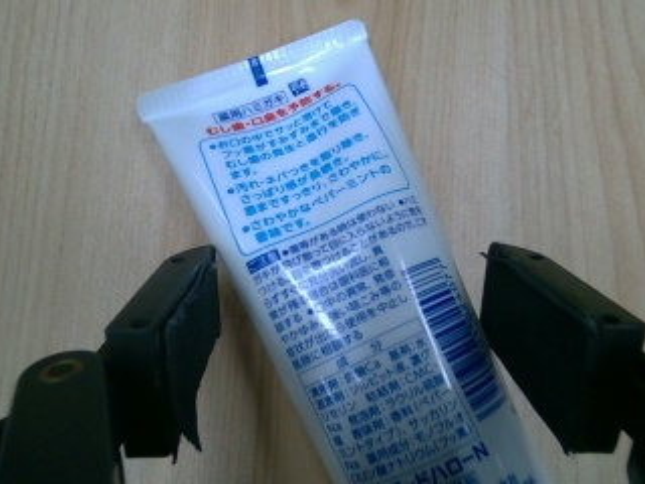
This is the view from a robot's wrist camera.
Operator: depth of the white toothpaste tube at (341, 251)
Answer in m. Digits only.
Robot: 0.093
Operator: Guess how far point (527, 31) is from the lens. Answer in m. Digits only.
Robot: 0.127
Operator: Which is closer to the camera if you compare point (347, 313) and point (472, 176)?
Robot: point (347, 313)
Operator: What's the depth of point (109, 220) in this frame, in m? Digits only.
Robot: 0.111
